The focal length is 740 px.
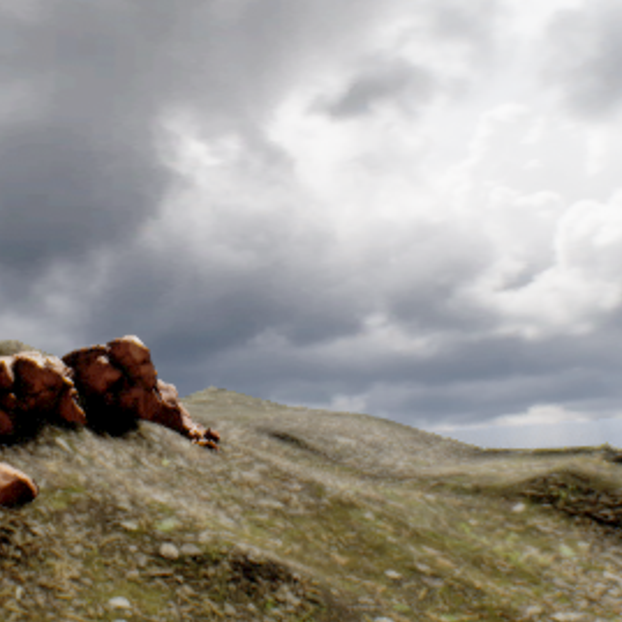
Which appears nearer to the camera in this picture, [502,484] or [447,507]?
[447,507]

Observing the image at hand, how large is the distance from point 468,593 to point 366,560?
20.7ft

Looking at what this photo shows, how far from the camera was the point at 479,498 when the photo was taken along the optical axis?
71.3m

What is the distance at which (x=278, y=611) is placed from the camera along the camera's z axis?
43.9 metres

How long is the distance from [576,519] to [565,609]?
16478 mm

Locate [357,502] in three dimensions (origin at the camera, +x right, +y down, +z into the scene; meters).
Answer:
(2.92, 14.16, 61.89)

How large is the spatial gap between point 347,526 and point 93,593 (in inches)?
847

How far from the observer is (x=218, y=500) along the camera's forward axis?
5669 centimetres

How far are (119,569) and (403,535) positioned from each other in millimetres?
22442

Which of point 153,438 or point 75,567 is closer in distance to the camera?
point 75,567

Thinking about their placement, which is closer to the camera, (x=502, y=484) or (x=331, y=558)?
(x=331, y=558)

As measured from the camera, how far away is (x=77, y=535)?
149 feet

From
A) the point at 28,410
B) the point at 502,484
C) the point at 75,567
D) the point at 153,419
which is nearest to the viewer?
the point at 75,567

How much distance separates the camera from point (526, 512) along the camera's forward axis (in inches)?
2674

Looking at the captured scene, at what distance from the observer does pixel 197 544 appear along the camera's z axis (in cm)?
4778

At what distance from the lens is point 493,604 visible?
49.9 meters

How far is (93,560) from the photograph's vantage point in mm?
43904

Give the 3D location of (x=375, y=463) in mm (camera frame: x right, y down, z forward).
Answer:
(6111, 15601, 85986)

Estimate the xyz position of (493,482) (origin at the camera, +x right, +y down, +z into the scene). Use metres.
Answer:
(16.09, 14.97, 75.74)

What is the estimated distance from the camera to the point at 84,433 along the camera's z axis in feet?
188

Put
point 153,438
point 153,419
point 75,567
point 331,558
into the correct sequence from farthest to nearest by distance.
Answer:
point 153,419, point 153,438, point 331,558, point 75,567

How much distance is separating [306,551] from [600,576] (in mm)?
20443

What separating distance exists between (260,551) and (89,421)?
18.6 m
